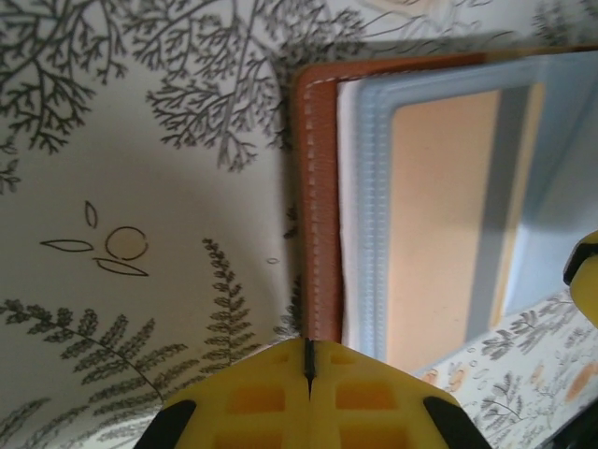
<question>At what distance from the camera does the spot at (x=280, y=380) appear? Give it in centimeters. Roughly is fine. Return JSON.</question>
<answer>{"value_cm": 7}</answer>
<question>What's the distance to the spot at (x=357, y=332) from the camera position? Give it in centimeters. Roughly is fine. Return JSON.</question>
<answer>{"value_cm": 10}</answer>
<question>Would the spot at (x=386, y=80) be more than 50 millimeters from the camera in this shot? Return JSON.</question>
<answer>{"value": true}</answer>
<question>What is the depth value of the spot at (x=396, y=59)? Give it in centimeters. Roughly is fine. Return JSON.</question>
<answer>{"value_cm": 8}</answer>
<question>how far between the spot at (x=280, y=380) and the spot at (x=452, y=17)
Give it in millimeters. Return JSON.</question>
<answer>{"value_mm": 96}</answer>
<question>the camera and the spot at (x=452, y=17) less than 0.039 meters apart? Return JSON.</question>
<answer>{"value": false}</answer>
